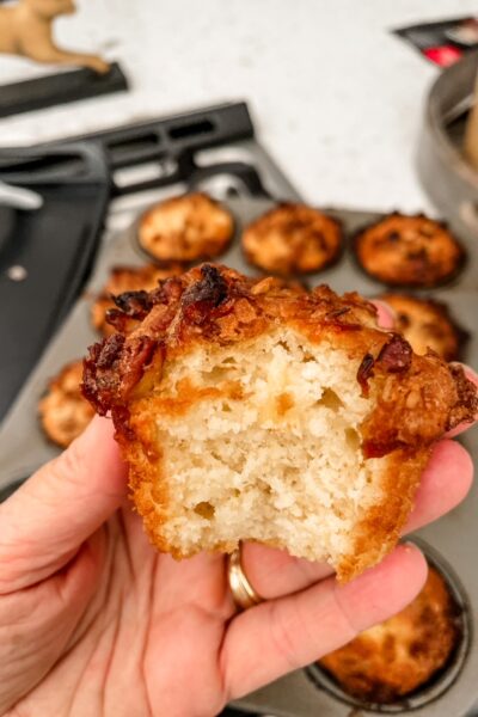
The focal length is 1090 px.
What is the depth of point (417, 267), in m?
0.619
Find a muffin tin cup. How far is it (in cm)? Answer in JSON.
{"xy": [435, 680], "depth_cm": 47.1}
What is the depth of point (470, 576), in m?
0.498
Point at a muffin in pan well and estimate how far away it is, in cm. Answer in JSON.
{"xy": [400, 648], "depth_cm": 48.1}
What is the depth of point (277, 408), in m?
0.390
